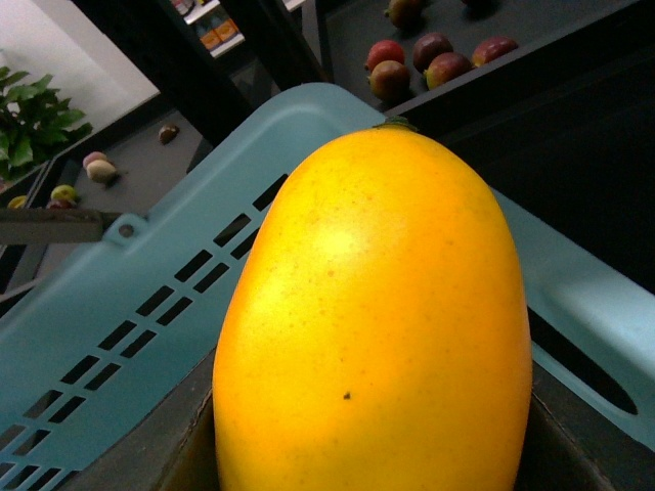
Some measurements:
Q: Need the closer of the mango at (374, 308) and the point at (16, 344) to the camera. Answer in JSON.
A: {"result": "mango at (374, 308)"}
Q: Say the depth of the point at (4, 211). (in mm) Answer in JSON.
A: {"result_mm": 174}
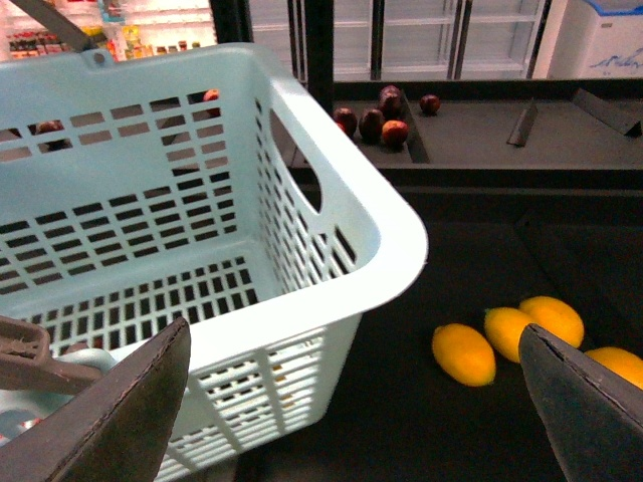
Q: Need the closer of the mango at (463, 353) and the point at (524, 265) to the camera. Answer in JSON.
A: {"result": "mango at (463, 353)"}
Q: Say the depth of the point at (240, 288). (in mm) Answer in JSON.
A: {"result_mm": 400}
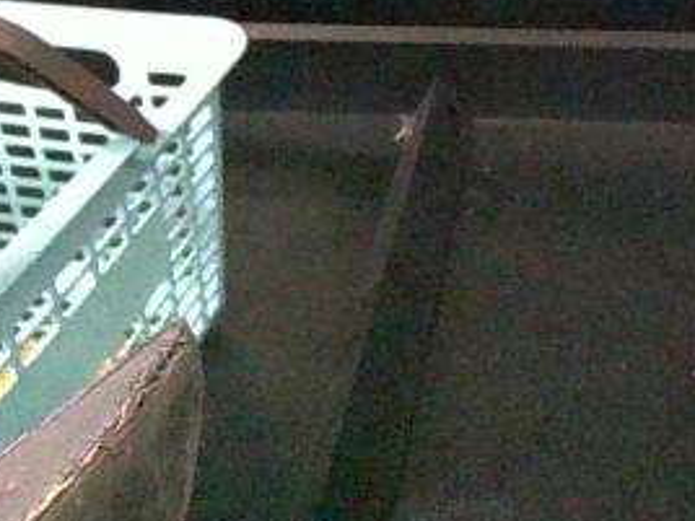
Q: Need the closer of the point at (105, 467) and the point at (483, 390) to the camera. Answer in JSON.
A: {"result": "point at (105, 467)"}
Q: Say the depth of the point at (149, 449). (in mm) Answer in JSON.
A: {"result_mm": 92}
